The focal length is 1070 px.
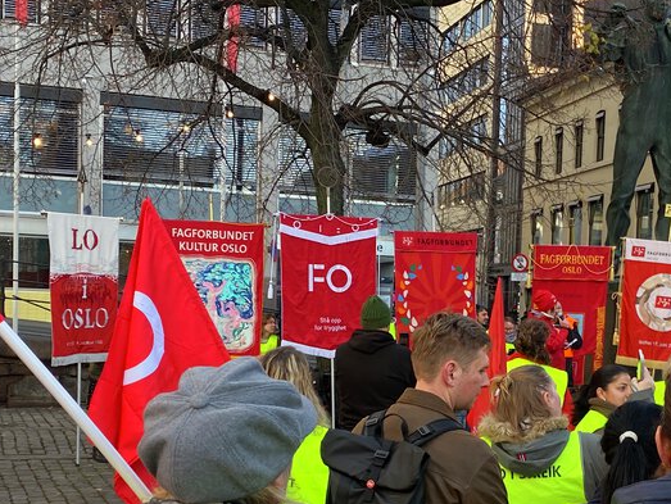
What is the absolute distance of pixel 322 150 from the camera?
11795 millimetres

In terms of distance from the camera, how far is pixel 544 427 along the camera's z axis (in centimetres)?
371

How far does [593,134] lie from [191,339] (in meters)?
41.6

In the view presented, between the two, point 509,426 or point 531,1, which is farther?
point 531,1

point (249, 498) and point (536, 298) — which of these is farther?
point (536, 298)

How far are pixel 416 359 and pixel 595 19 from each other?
10.6 meters

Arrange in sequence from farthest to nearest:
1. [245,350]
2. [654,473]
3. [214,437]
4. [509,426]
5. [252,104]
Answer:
[252,104]
[245,350]
[509,426]
[654,473]
[214,437]

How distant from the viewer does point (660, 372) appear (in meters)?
10.00

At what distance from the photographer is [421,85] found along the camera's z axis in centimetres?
1402

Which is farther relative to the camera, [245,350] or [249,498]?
[245,350]

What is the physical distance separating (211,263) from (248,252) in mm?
325

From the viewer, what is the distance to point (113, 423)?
410 centimetres

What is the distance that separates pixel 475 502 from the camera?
299 centimetres

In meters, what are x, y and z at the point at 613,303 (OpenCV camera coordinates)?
(2.86, 0.51, 10.73)

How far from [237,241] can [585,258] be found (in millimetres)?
3561

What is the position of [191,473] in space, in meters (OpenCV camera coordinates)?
(-0.23, 0.36, 1.76)

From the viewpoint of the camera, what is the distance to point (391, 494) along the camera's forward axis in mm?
2982

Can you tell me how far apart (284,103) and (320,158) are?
1.05 meters

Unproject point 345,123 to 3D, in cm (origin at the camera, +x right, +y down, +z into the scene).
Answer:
(15, -144, 1260)

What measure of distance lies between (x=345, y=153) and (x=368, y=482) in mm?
10672

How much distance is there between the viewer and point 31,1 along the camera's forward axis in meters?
13.8

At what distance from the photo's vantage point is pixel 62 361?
1087 cm

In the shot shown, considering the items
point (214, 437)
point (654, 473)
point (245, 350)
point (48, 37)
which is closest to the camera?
point (214, 437)
